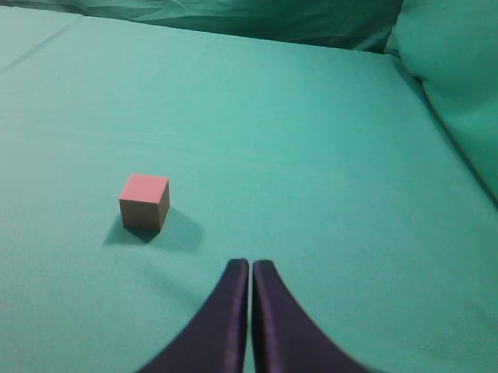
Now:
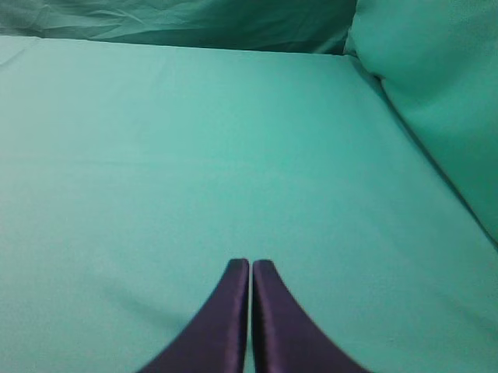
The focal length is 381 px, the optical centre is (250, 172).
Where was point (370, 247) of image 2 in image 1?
[405, 253]
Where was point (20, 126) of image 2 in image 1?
[63, 102]
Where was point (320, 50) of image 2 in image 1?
[360, 47]
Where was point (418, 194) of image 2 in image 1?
[456, 204]
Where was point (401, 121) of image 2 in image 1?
[442, 127]
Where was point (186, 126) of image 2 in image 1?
[223, 114]
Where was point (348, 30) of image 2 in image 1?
[392, 29]
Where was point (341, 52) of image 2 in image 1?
[382, 50]
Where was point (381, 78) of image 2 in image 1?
[423, 80]
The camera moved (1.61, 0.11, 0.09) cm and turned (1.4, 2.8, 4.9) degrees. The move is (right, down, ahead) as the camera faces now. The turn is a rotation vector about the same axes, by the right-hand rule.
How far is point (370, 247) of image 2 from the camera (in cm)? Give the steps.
In image 1: (405, 253)
Lens distortion: small
Corrected for the turn = (405, 253) rotated by (-1.4, -2.8, -4.9) degrees = (391, 249)
Parallax in x = 391 − 370 = 21 px
Pixels from centre = 391 − 250 = 141 px
Depth = (focal length × move right − pixels from centre × move ahead) / parallax = (381 × 1.61 − 141 × 0.09) / 21 = (613.41 − 12.69) / 21 = 600.72 / 21 = 28.6 cm
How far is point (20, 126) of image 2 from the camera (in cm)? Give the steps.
In image 1: (63, 102)
Lens distortion: small
Corrected for the turn = (63, 102) rotated by (-1.4, -2.8, -4.9) degrees = (35, 127)
Parallax in x = 35 − 20 = 15 px
Pixels from centre = 35 − 250 = -215 px
Depth = (focal length × move right − pixels from centre × move ahead) / parallax = (381 × 1.61 − (-215) × 0.09) / 15 = (613.41 − (-19.35)) / 15 = 632.76 / 15 = 42.2 cm
